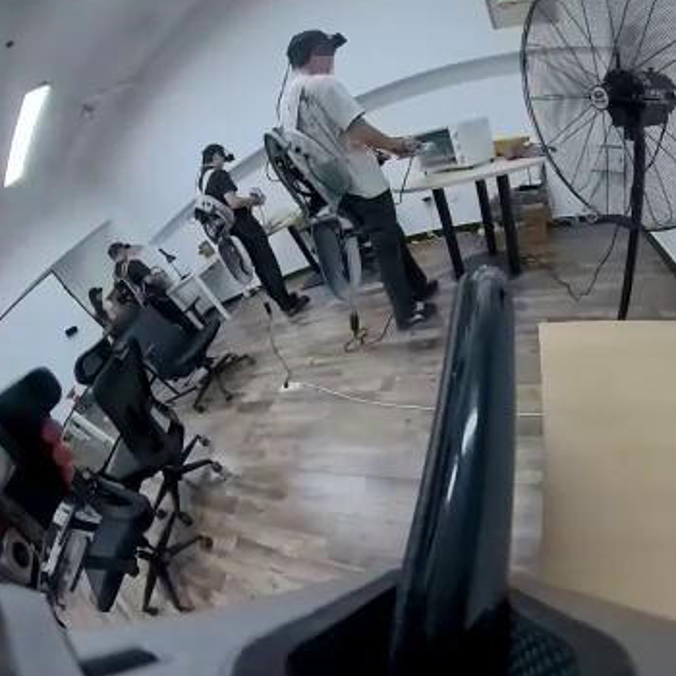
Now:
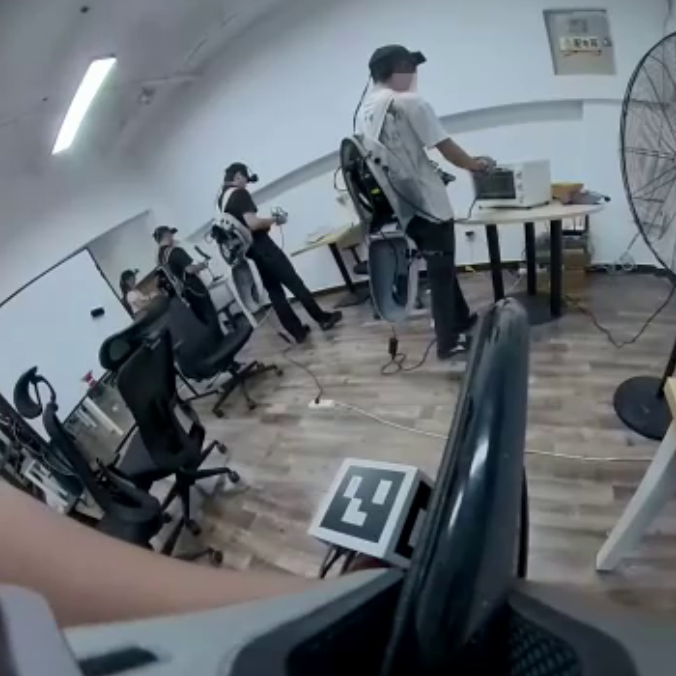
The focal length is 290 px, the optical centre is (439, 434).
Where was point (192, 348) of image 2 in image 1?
[166, 349]
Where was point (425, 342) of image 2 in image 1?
[386, 315]
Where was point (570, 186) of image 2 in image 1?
[514, 140]
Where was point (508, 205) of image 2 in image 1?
[451, 167]
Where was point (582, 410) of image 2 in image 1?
[537, 367]
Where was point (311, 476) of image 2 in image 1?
[285, 457]
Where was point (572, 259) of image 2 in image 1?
[532, 215]
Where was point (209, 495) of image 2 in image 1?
[197, 487]
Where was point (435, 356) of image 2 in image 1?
[395, 327]
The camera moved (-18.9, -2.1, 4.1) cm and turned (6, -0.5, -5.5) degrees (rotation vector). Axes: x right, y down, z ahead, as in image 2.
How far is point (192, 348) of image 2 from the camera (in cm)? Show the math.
Match in image 1: (166, 349)
Lens distortion: too large to triangulate
Depth ≈ 183.3 cm
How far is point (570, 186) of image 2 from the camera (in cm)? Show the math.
Match in image 1: (514, 140)
Lens distortion: too large to triangulate
Depth ≈ 139.9 cm
